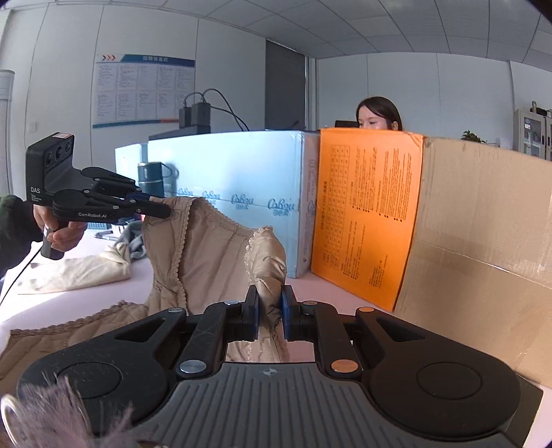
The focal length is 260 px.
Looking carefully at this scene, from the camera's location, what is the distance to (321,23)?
7.947ft

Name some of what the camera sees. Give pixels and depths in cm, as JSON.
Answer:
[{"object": "pink table", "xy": [327, 292], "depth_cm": 45.3}]

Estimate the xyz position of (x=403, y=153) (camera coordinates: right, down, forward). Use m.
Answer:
(0.193, -0.110, 0.319)

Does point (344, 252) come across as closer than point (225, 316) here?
No

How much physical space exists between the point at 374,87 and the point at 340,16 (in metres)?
1.461

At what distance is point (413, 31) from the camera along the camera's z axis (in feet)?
6.870

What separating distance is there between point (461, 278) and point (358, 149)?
252 millimetres

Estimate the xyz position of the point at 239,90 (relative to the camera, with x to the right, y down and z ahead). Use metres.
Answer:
(-0.368, -1.831, 3.004)

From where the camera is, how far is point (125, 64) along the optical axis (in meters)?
1.876

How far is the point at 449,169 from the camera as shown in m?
0.260

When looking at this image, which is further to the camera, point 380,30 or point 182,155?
point 380,30

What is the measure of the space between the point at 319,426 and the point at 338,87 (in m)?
4.556

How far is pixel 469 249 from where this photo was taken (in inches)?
9.93

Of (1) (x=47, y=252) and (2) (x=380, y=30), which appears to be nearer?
(1) (x=47, y=252)

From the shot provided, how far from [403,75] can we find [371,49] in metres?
0.640

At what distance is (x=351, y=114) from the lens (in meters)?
3.723

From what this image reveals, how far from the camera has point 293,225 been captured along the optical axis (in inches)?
18.31

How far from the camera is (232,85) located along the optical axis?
290.3 cm
